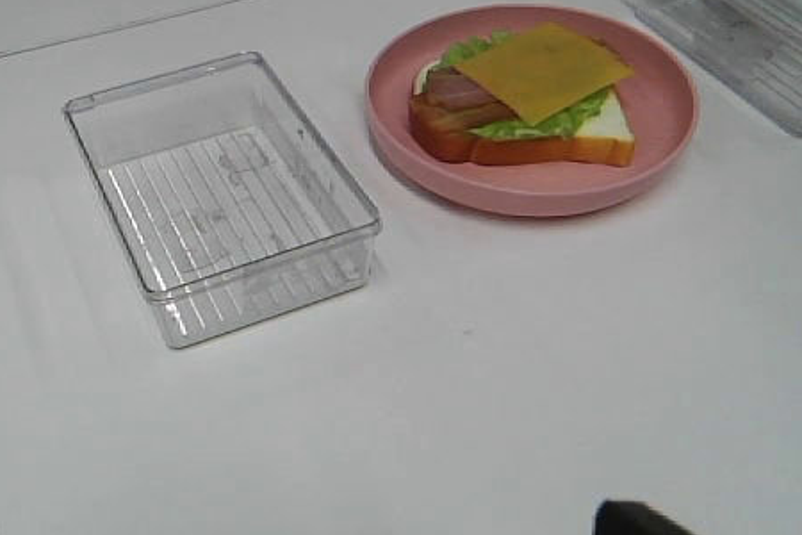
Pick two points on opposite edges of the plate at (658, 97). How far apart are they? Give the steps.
True span: about 20.4 cm
Edges: (368, 111), (697, 111)
Span in pixels = 697 - 368 = 329 px
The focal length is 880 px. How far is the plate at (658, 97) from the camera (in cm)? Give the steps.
Distance from the camera = focal length * true span / span in pixels = 880 * 20.4 / 329 = 54.6 cm
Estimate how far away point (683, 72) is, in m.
0.570
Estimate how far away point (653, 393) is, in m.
0.445
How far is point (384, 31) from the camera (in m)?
0.683
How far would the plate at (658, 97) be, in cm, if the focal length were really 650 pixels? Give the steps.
Distance from the camera = focal length * true span / span in pixels = 650 * 20.4 / 329 = 40.3 cm
